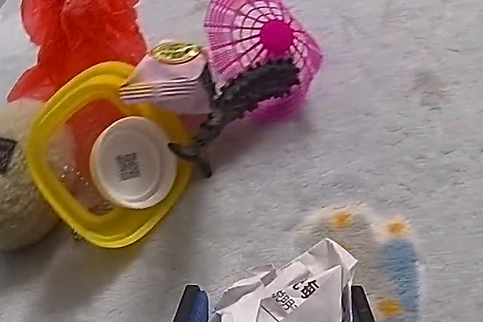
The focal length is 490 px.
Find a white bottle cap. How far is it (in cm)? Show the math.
Location: (132, 161)
Opposite edges: (111, 125), (155, 204)
Size in the image = sqrt((155 - 111)^2 + (204 - 125)^2) = 90 px
Real size: about 4.1 cm
Distance = focal length * real size / size in the image = 490 * 4.1 / 90 = 22.3 cm
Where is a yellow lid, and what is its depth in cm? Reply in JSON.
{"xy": [114, 228], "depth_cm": 20.9}
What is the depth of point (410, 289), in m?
0.174
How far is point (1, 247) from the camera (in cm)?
21.1
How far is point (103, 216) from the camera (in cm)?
21.1
